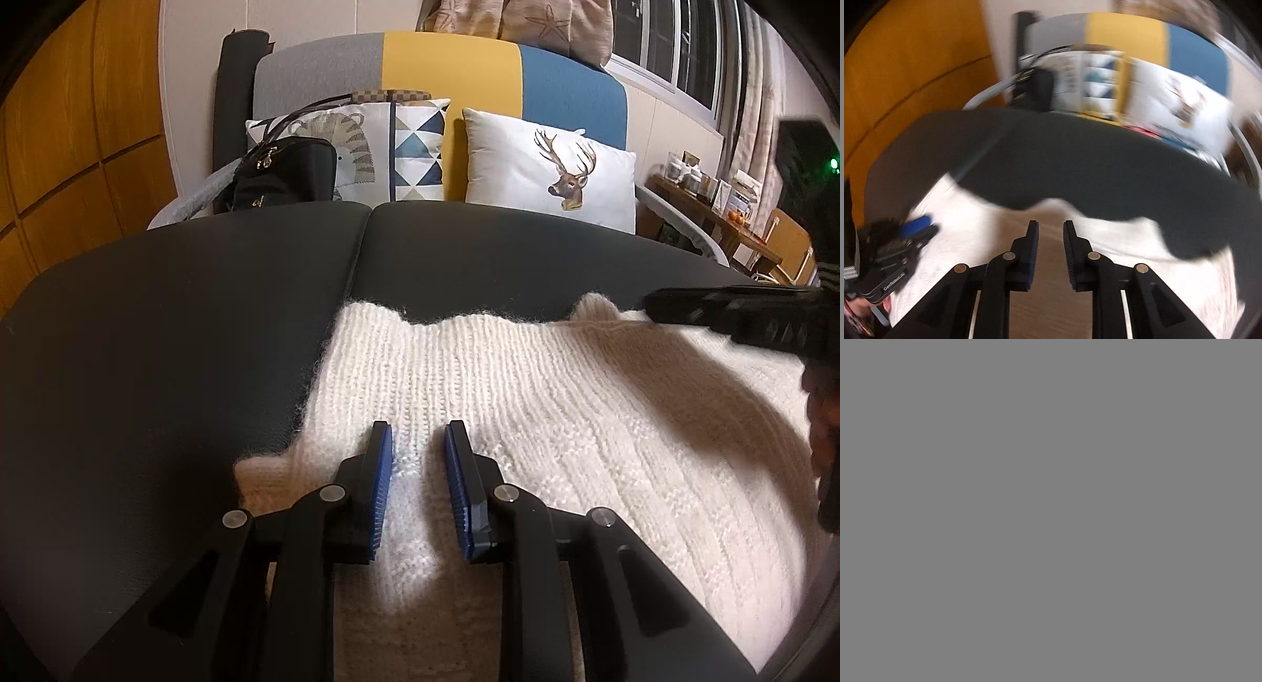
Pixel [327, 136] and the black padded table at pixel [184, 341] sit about 25.4 in from each other.
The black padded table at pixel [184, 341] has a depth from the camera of 7.8 in.
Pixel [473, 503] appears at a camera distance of 3.1 in.
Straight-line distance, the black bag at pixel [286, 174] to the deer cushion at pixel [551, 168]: 24.1 in.
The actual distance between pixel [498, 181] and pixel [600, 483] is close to 29.1 in.
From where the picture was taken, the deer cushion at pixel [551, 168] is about 25.4 in away.
